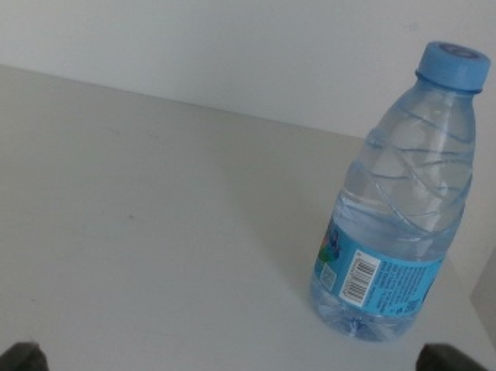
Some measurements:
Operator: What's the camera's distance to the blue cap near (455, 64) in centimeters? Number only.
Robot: 31.4
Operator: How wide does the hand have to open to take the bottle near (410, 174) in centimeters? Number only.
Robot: 6.4
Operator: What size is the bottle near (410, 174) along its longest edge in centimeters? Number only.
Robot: 17.2
